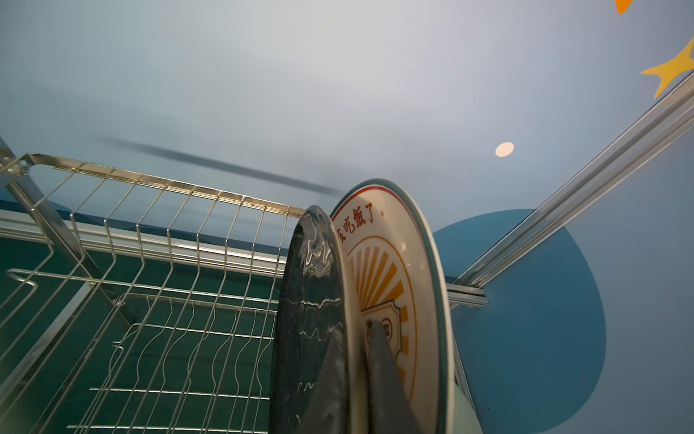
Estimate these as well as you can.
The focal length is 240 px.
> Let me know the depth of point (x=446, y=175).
About 16.1 in
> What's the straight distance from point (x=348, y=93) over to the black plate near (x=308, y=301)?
About 9.9 in
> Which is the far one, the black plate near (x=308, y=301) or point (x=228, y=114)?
Point (x=228, y=114)
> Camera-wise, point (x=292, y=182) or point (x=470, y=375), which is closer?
Point (x=292, y=182)
